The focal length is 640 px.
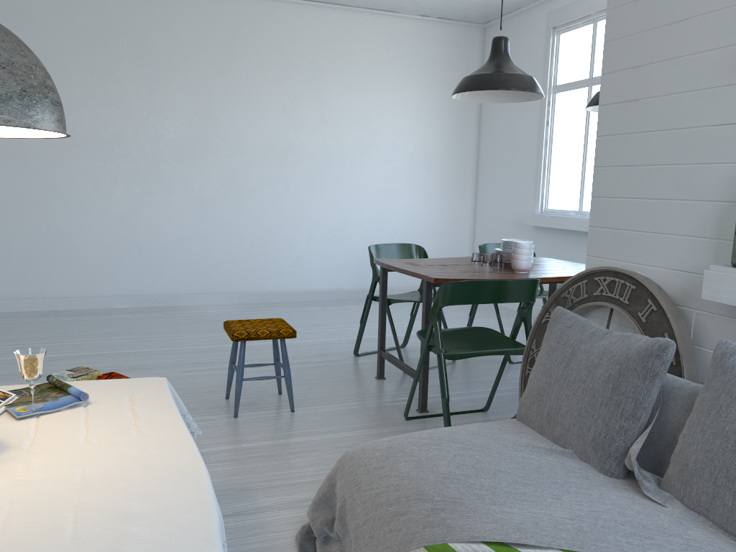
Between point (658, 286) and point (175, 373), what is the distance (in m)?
3.59

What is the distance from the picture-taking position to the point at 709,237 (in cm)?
256

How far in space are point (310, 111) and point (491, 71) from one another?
3.98m

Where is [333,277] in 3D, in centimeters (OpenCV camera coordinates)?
(-46, -13, 835)

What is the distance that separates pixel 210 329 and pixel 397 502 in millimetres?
4722

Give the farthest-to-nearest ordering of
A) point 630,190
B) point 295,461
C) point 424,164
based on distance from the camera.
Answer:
point 424,164 → point 295,461 → point 630,190

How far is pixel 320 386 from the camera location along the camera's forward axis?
187 inches

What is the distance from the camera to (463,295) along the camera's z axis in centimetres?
351

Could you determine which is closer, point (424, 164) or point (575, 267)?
point (575, 267)

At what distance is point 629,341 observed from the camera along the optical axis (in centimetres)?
228

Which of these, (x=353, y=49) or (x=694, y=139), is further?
(x=353, y=49)

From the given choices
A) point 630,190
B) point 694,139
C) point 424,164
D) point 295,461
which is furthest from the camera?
point 424,164

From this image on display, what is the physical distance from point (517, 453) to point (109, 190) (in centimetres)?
630

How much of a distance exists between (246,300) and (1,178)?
2.98 meters

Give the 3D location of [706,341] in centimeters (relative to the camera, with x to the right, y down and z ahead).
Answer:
(137, 22, 259)

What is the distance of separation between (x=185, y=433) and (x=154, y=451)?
0.15m

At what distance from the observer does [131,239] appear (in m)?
7.41

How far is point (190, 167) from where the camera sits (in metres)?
7.51

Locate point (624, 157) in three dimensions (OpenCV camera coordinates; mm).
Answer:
(1203, -611, 2984)

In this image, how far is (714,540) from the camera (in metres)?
1.75

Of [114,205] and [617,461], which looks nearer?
[617,461]

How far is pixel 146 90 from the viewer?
23.7 feet

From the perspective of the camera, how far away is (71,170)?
23.2 ft
